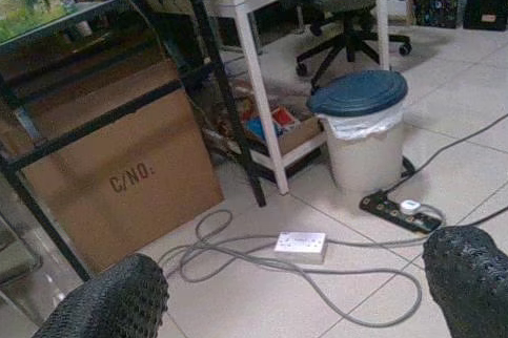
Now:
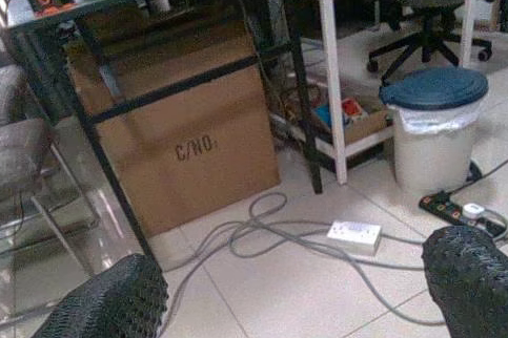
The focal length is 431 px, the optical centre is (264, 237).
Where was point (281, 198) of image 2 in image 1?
[226, 215]
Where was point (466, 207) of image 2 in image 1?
[403, 204]
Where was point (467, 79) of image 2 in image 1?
[387, 81]
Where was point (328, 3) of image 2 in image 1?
[243, 21]
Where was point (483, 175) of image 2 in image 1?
[416, 170]
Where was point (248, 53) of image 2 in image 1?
[172, 77]
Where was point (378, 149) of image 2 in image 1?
[315, 154]
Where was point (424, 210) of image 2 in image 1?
[365, 211]
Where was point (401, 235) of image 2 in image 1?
[346, 239]
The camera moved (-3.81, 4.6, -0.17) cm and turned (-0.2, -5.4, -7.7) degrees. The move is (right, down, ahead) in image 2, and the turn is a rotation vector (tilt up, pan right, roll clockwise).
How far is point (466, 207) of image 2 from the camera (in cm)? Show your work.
In image 1: (403, 204)
Lens distortion: small
Without the rotation = (403, 204) rotated by (0.2, 5.4, 7.7) degrees = (453, 224)
Disparity in y = 224 - 207 = 17 px
Pixels from centre = 224 - 237 = -13 px
Depth = (focal length × move down - pixels from centre × move ahead) / disparity = (431 × 4.6 - (-13) × (-0.17)) / 17 = (1982.6 - 2.21) / 17 = 1980.39 / 17 = 116.5 cm
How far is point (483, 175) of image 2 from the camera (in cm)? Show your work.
In image 1: (416, 170)
Lens distortion: small
Without the rotation = (416, 170) rotated by (0.2, 5.4, 7.7) degrees = (472, 190)
Disparity in y = 190 - 175 = 15 px
Pixels from centre = 190 - 237 = -47 px
Depth = (focal length × move down - pixels from centre × move ahead) / disparity = (431 × 4.6 - (-47) × (-0.17)) / 15 = (1982.6 - 7.99) / 15 = 1974.61 / 15 = 131.6 cm
